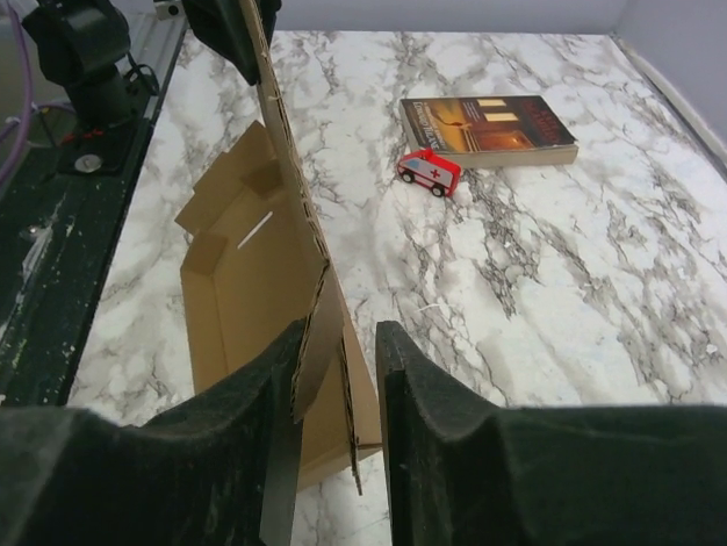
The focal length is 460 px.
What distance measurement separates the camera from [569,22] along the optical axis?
0.80m

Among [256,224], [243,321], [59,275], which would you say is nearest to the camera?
[243,321]

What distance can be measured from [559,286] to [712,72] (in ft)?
1.47

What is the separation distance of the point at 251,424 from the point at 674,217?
0.59 metres

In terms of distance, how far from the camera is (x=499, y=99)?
2.014 ft

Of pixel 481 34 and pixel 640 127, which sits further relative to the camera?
pixel 481 34

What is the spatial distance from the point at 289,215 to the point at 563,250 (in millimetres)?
300

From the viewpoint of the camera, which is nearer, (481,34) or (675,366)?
(675,366)

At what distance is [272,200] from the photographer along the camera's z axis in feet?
1.17

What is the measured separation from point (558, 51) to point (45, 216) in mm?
756

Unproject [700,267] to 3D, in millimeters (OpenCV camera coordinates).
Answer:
(352, -5, 471)

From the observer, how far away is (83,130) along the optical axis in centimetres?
54.2

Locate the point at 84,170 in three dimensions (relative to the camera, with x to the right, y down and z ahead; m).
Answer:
(-0.312, -0.115, 0.505)

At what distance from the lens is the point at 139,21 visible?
726mm

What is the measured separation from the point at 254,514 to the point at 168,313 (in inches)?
14.74

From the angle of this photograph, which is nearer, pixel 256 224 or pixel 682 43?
pixel 256 224

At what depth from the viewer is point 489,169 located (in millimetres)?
549

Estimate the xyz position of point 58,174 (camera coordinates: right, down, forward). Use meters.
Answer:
(-0.341, -0.110, 0.506)

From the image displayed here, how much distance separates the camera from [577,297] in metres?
0.44

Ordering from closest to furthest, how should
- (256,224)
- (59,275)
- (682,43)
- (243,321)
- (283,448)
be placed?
(283,448)
(243,321)
(256,224)
(59,275)
(682,43)

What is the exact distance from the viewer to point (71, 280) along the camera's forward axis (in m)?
0.43

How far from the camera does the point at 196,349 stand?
1.103 feet

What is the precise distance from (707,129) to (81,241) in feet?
2.61
